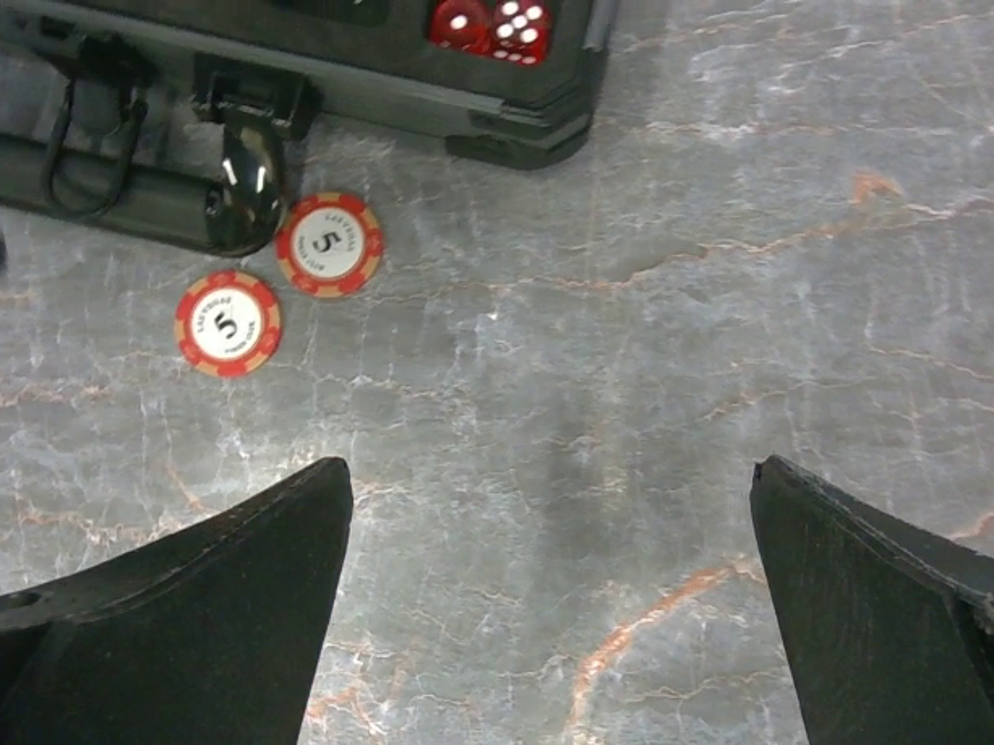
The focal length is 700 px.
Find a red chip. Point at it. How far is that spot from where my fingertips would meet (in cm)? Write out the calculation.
Where the fingertips would meet: pixel (550, 471), depth ≈ 15.0 cm
Red chip: pixel (329, 244), depth ≈ 26.2 cm
Forward = object depth − fingertip depth = 26.2 − 15.0 = 11.2 cm
Right of the fingertips ≈ -8.4 cm
Down from the fingertips ≈ -7.2 cm
Straight-line distance = √(forward² + right² + down²) = √(11.2² + (-8.4)² + (-7.2)²) = 15.7 cm
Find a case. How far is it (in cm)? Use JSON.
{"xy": [271, 60], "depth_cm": 21.4}
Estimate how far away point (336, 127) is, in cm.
26.8
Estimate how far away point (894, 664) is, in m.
0.09
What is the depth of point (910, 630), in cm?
8.3
